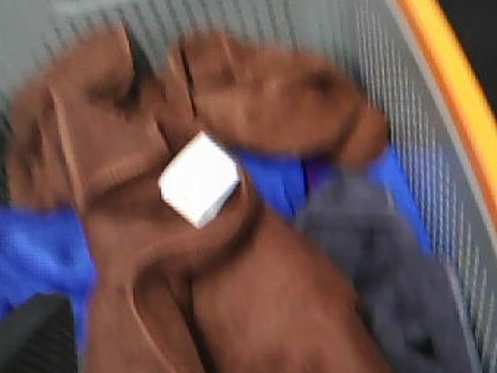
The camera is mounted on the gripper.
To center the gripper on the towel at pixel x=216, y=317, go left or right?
Left.
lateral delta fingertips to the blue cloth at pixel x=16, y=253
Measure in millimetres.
Roughly 137 mm left.
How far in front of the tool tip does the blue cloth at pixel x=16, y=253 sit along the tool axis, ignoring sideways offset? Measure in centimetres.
23.7 cm in the pointing direction.
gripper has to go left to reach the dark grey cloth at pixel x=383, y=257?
No
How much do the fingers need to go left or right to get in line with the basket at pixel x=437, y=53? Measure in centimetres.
Probably 6.1 cm right.
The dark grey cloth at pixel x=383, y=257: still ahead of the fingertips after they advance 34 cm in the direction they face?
No
